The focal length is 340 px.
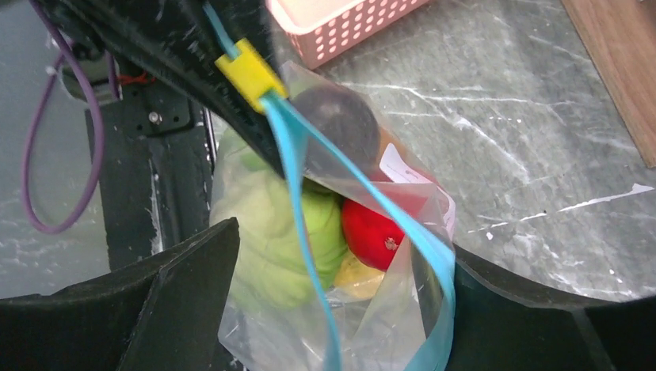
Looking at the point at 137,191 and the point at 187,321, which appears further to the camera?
the point at 137,191

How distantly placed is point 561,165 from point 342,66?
0.830 ft

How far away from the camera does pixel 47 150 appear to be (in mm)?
374

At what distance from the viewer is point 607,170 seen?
34.5 cm

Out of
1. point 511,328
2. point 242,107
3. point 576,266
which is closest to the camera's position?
point 511,328

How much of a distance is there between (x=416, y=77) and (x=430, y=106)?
3.6 cm

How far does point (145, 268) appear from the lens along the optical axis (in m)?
0.092

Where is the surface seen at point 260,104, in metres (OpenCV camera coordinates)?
(-0.015, -0.018, 0.079)

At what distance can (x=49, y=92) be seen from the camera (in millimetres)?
384

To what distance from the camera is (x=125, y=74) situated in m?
0.374

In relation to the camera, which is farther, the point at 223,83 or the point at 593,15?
the point at 593,15

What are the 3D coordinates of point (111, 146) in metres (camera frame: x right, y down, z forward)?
(-0.232, -0.041, 0.369)

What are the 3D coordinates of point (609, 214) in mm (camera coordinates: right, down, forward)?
(284, 30, 337)

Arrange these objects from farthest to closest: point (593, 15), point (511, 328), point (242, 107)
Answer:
point (593, 15)
point (242, 107)
point (511, 328)

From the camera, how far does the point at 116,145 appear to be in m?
0.369

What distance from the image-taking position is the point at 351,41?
0.367 m

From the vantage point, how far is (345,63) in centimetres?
37.9

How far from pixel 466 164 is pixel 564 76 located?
0.151 m

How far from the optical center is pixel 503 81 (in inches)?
14.46

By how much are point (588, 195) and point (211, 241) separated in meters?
0.378

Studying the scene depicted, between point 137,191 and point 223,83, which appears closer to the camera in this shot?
point 223,83

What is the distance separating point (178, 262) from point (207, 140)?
0.295m
